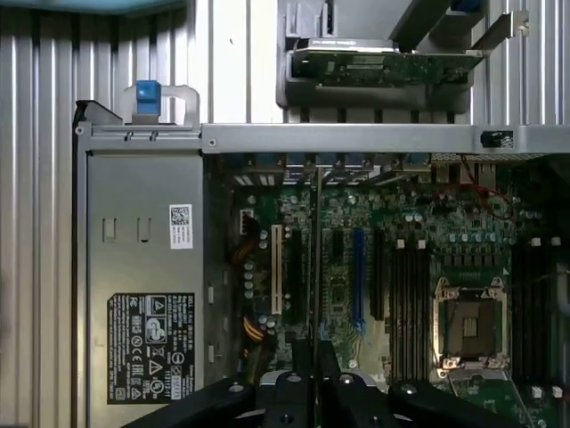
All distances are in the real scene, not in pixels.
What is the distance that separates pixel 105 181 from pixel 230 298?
0.155 meters

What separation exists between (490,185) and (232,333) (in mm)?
280

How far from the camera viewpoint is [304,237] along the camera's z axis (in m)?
0.354

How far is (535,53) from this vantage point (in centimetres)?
38.3

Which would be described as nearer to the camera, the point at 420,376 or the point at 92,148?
the point at 92,148

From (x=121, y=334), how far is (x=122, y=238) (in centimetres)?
5.5

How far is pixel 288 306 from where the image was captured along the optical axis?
351 mm

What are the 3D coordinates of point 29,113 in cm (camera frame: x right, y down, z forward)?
(-26.6, -10.9, 36.3)

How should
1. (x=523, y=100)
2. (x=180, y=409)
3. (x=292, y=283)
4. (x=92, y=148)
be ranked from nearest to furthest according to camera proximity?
(x=180, y=409), (x=92, y=148), (x=292, y=283), (x=523, y=100)

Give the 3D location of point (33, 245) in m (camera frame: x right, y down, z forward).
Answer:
(-0.260, 0.028, 0.359)

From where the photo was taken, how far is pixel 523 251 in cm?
35.6

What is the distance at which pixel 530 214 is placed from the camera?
13.84 inches

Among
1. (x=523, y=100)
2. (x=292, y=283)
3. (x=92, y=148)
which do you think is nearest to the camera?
(x=92, y=148)

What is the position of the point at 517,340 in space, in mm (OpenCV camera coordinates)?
(241, 126, 357)

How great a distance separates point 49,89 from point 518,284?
52.9 centimetres

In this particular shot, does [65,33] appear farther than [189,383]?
Yes

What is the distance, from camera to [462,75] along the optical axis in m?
0.327

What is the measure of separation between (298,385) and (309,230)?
254 millimetres

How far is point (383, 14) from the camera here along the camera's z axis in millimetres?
367

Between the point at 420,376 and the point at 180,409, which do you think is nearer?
the point at 180,409

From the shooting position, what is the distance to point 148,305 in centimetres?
20.1

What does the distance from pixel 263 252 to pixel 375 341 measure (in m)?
0.146

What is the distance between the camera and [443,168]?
0.342 m
